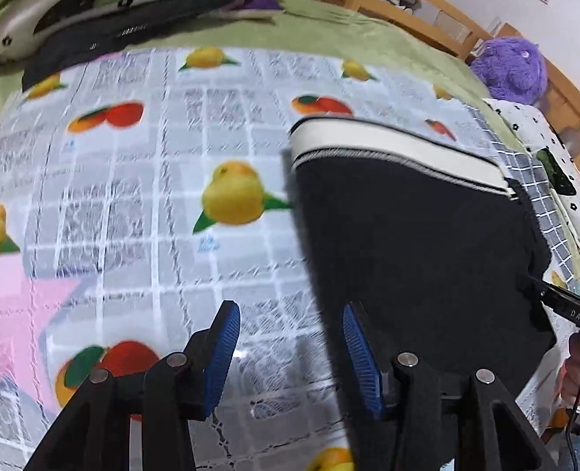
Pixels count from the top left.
> At what distance from the camera does the bed @ (339,33) appear? It may not be in the frame, in which case answer 'NOT_FOUND'.
530 mm
> In this picture, how far from the camera is the black pants @ (419,250)? It may not be in the frame, in which case answer 'NOT_FOUND'.
192 mm
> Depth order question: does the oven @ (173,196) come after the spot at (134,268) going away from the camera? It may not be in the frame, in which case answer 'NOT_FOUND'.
NOT_FOUND
> Point to a fruit-printed cloth. It may not be in the frame, in which case answer 'NOT_FOUND'.
(119,178)
